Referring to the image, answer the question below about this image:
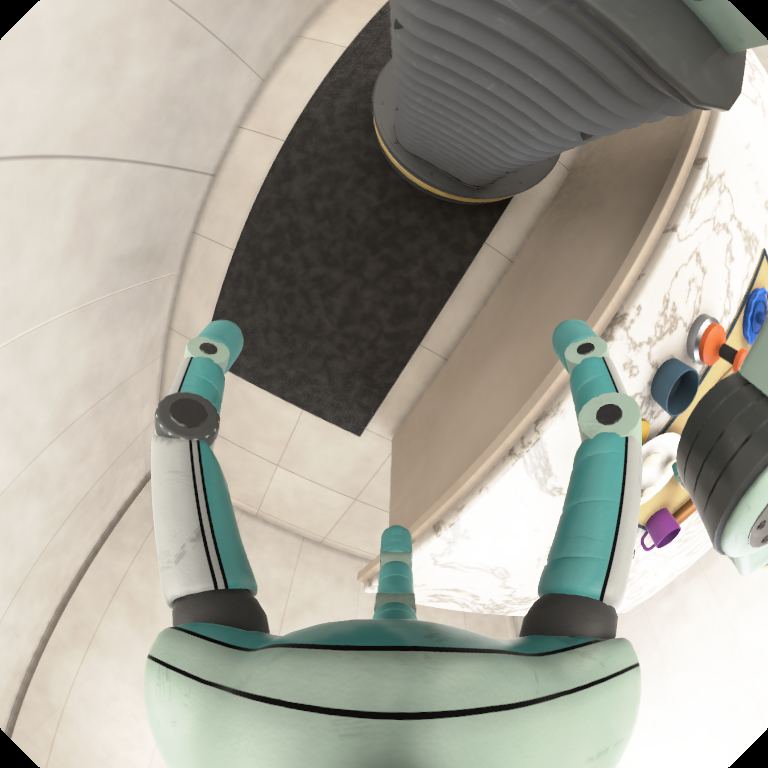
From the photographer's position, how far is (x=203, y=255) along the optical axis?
39.98 inches

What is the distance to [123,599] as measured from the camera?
33.18 inches

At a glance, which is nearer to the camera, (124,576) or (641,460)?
(641,460)

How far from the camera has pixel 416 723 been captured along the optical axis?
14 millimetres

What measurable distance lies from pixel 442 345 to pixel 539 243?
52.1 centimetres

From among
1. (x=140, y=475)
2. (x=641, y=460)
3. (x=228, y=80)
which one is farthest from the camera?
(x=140, y=475)

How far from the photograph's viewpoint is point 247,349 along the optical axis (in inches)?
46.84

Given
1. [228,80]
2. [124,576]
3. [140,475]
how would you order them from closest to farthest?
[228,80] < [124,576] < [140,475]

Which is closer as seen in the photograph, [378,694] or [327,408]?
[378,694]

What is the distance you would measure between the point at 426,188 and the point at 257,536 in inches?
75.03

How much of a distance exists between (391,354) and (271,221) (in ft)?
2.209

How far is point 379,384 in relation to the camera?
1240mm

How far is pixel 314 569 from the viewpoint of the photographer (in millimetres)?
1612

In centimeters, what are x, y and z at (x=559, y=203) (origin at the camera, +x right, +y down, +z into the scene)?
(58.0, -59.7, 79.3)

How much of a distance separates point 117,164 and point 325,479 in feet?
5.063

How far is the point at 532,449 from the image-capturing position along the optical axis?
45.7cm

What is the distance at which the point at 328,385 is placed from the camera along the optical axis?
1251 millimetres

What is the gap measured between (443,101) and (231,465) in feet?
5.689

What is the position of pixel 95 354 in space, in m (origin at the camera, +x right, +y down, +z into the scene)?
(-0.959, -0.098, 0.715)

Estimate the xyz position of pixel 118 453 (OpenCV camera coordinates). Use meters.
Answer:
(-1.252, 0.328, 1.064)

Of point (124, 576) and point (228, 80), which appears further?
point (124, 576)

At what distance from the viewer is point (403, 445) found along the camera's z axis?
1171 mm

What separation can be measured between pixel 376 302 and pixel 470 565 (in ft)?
2.902
